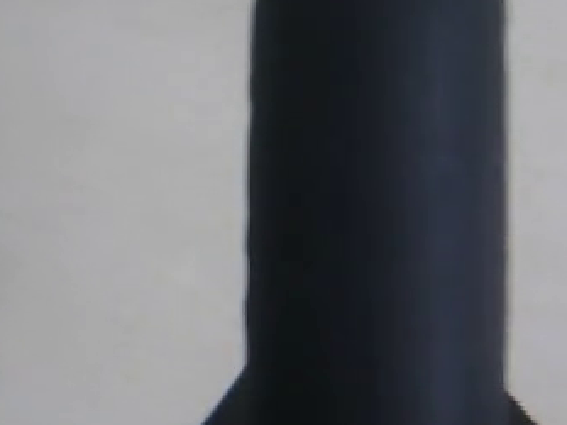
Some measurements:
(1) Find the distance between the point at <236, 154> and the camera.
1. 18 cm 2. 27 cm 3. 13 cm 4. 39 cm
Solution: 2
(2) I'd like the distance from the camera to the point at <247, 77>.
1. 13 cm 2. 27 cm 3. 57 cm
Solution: 2
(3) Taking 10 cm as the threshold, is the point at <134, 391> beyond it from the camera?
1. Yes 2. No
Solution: 1
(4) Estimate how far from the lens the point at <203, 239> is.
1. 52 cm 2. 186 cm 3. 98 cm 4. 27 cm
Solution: 4
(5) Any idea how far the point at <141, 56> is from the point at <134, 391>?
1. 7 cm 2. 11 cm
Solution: 2
